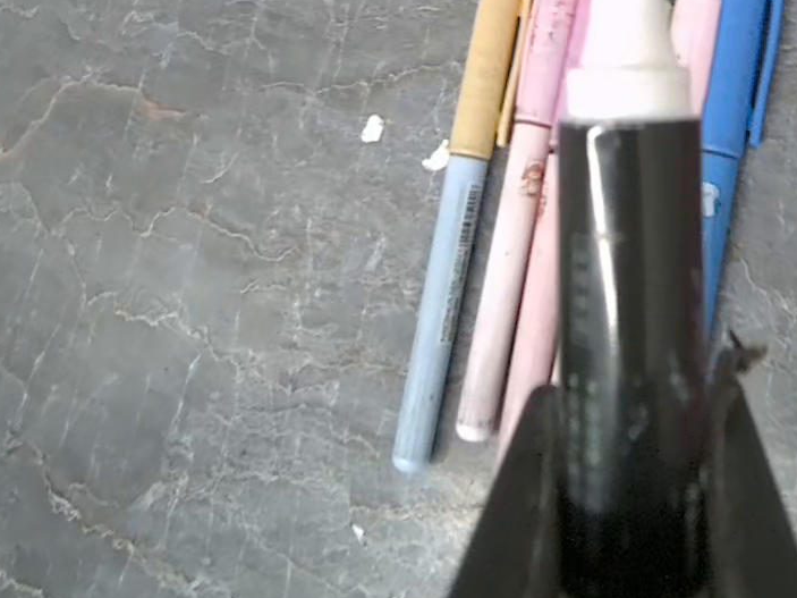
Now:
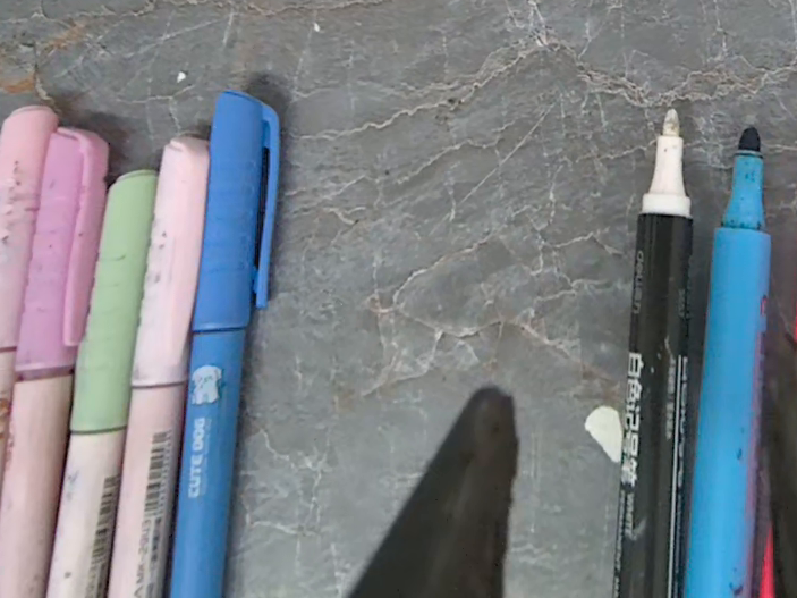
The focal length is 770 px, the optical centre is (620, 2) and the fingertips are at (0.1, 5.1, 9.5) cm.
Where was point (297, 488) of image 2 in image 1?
[772, 324]
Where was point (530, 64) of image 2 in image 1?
out of view
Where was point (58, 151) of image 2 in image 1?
out of view
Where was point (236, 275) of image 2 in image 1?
[737, 108]
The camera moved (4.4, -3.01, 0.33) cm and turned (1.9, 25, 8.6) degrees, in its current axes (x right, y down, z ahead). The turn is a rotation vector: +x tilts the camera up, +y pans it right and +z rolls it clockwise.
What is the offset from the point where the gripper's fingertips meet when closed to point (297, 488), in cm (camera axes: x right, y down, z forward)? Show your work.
Match in image 1: (772, 324)
Lens distortion: small
Corrected for the turn = (772, 324) rotated by (-1.9, -25, -8.6) degrees = (481, 352)
Disparity in x = 481 - 297 = 184 px
Pixels from centre = 481 - 620 = -139 px
Depth = (focal length × move right - pixels from centre × move ahead) / disparity = (770 × 4.4 - (-139) × 0.33) / 184 = (3388 - (-45.87)) / 184 = 3433.87 / 184 = 18.7 cm
Right of the camera ≈ -7.9 cm
Down from the camera ≈ 11.1 cm
Offset = (right, down, depth) - fingertips = (-7.9, 11.1, 18.7) - (0.1, 5.1, 9.5) = (-8.0, 6.0, 9.2) cm
Between the fingers? no
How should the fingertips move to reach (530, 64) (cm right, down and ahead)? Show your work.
Match in image 1: out of view, so can't triangulate
Depth ≈ 22.4 cm
Right of the camera = (x - centre x) × depth / focal length = (530 - 620) × 22.4 / 770 = -2.6 cm
Down from the camera = (y - centre y) × depth / focal length = (64 - 2) × 22.4 / 770 = 1.8 cm
Offset = (right, down, depth) - fingertips = (-2.6, 1.8, 22.4) - (0.1, 5.1, 9.5) = (-2.7, -3.3, 12.9) cm
Between the fingers? no
